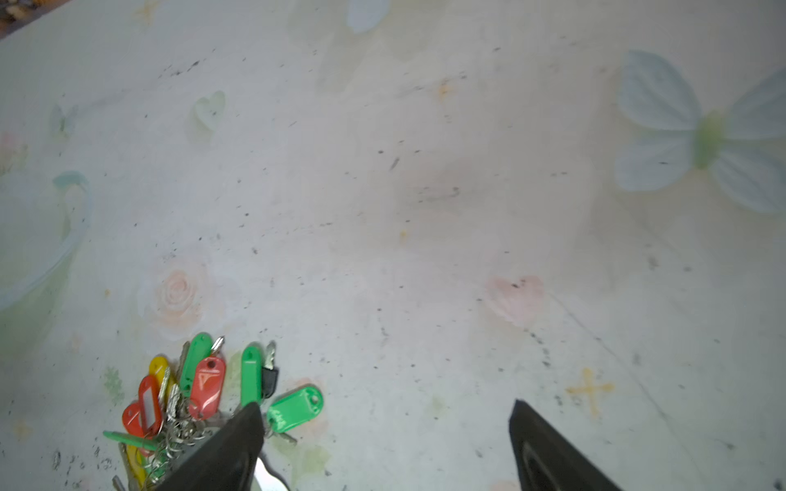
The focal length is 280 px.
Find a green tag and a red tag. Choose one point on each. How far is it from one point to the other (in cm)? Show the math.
Green tag: pixel (299, 406), depth ≈ 21.2 cm
Red tag: pixel (211, 369), depth ≈ 23.2 cm
Offset in the image plane ≈ 8.2 cm
Depth offset = 23.2 - 21.2 = 2.0 cm
Total distance = sqrt(offset in the image plane^2 + depth offset^2) = sqrt(8.2^2 + 2.0^2) = 8.4 cm
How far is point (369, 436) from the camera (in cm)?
20.2
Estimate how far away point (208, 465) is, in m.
0.065
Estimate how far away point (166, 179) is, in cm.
26.0
